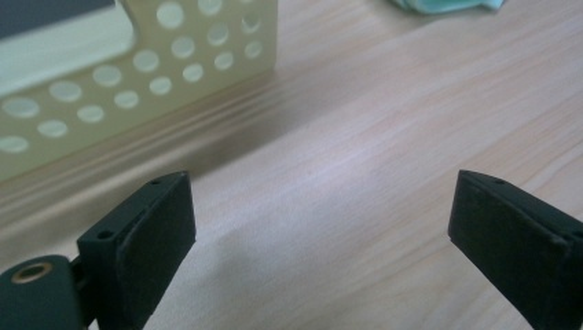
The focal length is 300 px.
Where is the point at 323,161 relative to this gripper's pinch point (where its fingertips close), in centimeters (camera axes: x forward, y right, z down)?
(2.9, 0.6, -0.9)

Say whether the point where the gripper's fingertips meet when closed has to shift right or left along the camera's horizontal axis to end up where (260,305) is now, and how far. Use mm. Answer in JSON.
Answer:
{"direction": "left", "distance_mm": 22}

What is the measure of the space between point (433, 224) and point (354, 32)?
0.118 meters

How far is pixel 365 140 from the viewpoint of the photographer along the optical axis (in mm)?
148

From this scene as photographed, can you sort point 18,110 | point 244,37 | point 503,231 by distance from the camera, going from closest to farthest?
point 503,231 < point 18,110 < point 244,37

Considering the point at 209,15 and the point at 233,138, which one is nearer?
the point at 209,15

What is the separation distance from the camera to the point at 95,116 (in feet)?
0.406

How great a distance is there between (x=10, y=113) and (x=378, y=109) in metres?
0.153

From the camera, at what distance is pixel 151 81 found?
124mm

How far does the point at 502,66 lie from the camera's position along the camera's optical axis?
17.0cm

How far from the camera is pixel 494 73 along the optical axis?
6.60 inches

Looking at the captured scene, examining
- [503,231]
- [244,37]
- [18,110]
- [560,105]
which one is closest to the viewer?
[503,231]

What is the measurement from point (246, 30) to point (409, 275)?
0.123 meters

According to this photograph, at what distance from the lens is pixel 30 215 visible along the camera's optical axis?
12.8 cm

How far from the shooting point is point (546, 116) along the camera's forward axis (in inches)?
6.18

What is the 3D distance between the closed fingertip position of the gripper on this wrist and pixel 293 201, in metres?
0.024

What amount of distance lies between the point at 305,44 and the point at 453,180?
0.107 m

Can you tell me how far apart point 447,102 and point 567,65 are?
8.1 centimetres

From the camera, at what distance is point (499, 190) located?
0.077 m

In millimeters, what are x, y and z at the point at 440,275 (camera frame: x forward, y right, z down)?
(123, 62, 46)

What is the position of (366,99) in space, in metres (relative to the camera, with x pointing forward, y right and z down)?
(0.158, 0.039, -0.035)

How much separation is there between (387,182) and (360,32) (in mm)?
95

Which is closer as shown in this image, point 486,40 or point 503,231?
point 503,231

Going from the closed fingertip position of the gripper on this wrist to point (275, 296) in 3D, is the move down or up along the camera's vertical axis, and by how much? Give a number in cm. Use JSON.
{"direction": "down", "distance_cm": 4.5}

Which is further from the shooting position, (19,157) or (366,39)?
(366,39)

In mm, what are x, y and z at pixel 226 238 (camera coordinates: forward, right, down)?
(126, -28, 31)

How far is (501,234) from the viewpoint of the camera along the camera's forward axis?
0.074 m
